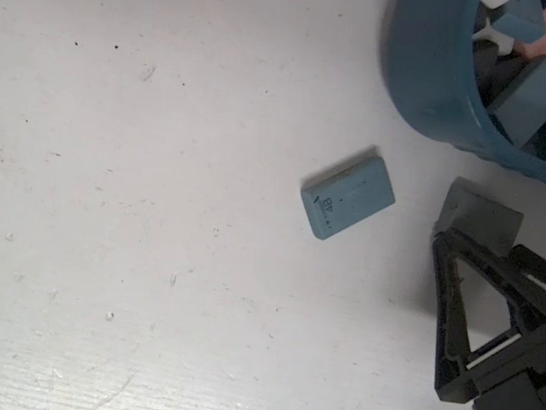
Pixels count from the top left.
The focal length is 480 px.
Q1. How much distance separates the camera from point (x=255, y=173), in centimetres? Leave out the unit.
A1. 24.8

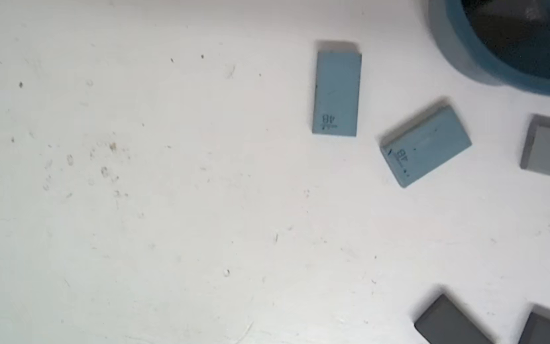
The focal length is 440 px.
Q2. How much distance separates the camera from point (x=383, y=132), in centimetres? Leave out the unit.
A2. 25.8

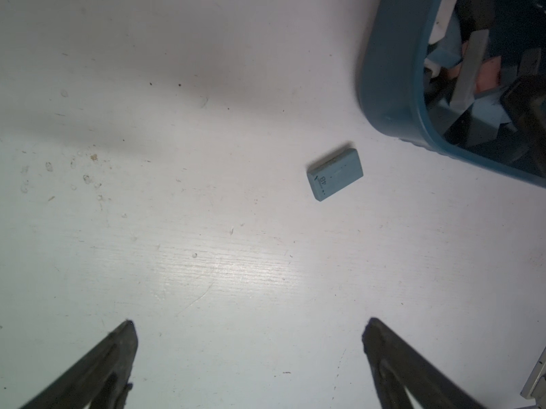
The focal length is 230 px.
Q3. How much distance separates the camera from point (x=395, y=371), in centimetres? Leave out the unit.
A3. 8.1

